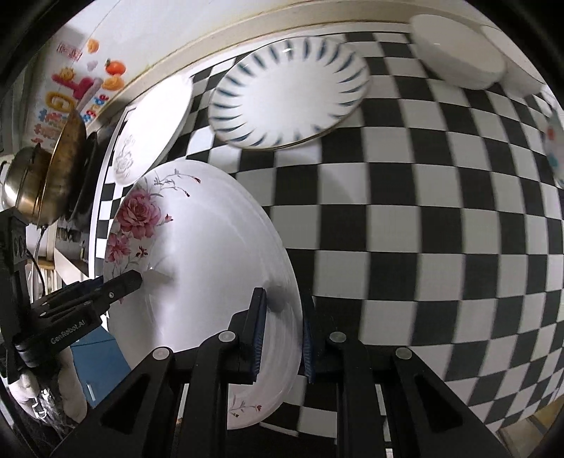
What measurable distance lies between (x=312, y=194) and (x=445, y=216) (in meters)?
0.119

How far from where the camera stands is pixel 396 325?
5.90 inches

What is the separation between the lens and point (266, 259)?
120 millimetres

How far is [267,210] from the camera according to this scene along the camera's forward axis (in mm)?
199

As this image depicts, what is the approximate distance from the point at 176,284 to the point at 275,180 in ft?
0.416

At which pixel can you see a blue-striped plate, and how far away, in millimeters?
(288, 92), 205 millimeters

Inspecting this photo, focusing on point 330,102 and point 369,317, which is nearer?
point 369,317

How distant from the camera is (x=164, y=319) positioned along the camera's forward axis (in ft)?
0.536

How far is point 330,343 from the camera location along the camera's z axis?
73 millimetres

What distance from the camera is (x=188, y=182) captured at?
0.428 ft

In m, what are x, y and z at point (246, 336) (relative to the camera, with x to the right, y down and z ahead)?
(-0.014, 0.037, 0.078)

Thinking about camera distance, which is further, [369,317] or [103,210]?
[103,210]

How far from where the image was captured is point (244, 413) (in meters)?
0.103

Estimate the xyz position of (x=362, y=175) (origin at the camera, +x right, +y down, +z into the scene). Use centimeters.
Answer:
(6.8, -5.5, 17.1)

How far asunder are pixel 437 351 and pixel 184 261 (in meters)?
0.221

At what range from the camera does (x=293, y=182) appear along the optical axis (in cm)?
19.3

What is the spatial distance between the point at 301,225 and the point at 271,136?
0.319ft

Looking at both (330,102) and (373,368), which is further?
(330,102)
